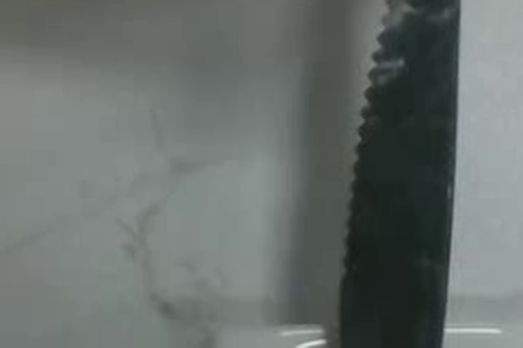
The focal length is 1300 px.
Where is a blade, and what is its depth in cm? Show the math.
Location: (394, 295)
Edge pixels: (341, 323), (442, 333)
Span in pixels = √((442 - 341)² + (333 - 323)²) = 101 px
Real span ≈ 1.7 cm
Distance from the camera = focal length · real span / span in pixels = 1300 · 1.7 / 101 = 21.9 cm
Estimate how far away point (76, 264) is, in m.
0.231
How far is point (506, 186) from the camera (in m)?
0.237
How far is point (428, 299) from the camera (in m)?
0.222
